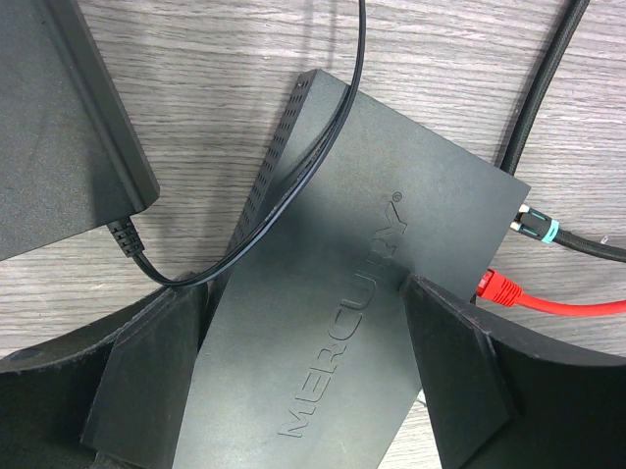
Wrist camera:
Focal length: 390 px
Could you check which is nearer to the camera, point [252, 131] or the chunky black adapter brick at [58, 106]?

the chunky black adapter brick at [58, 106]

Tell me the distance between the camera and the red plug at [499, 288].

6.9 in

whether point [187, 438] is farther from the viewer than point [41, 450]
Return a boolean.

true

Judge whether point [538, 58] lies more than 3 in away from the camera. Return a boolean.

true

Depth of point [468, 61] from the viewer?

6.2 in

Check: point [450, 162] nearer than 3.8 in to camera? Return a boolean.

false

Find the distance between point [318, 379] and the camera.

6.0 in

